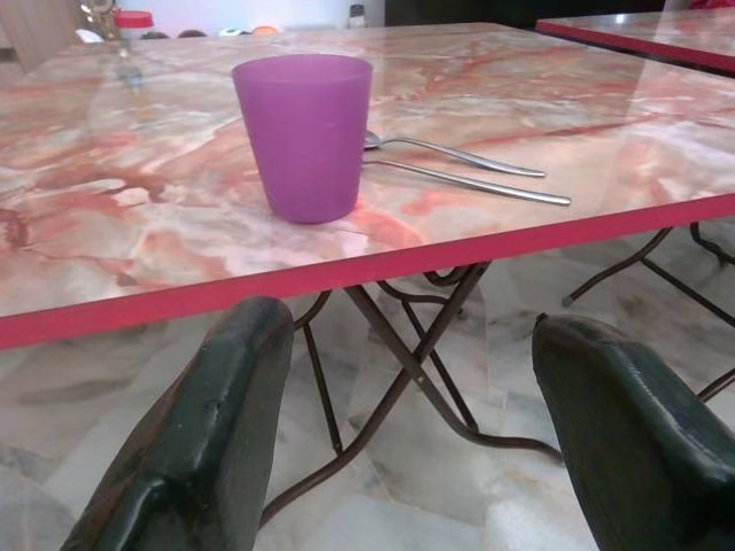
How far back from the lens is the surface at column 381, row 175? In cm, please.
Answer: About 33.3 centimetres.
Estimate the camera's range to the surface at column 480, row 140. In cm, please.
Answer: Approximately 38.9 centimetres.
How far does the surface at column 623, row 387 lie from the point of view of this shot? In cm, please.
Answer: Its depth is about 6.9 centimetres.
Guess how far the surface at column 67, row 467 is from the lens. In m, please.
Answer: About 0.924 metres.
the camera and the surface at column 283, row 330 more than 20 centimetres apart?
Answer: No
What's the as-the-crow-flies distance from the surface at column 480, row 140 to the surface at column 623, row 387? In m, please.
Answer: Just about 0.349 metres.
